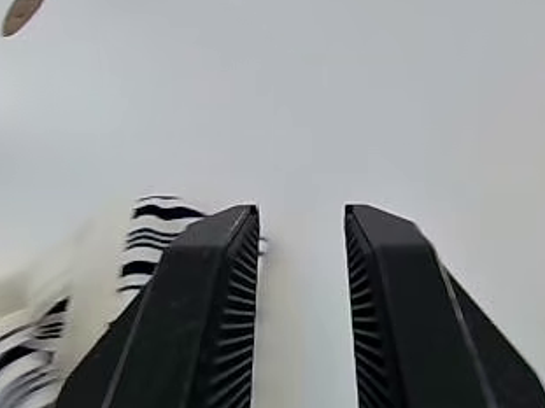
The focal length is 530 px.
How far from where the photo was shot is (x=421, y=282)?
6.8 centimetres

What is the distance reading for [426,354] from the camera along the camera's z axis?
6.0 centimetres

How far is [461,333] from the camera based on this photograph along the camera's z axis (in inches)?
2.43

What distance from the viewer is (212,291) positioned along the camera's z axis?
69mm

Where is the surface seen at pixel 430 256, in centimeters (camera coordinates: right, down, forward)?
(2.2, 0.7, 7.3)

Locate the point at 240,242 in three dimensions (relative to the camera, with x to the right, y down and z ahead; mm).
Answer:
(-5, 6, 82)

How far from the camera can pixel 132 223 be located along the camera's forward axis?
7.10 inches

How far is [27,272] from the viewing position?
23.2cm

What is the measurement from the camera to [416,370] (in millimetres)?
59

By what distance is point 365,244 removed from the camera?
0.254 feet

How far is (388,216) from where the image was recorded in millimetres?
97

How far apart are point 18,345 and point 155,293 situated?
10.7 centimetres

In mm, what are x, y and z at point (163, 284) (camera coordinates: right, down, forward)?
(-14, 11, 71)
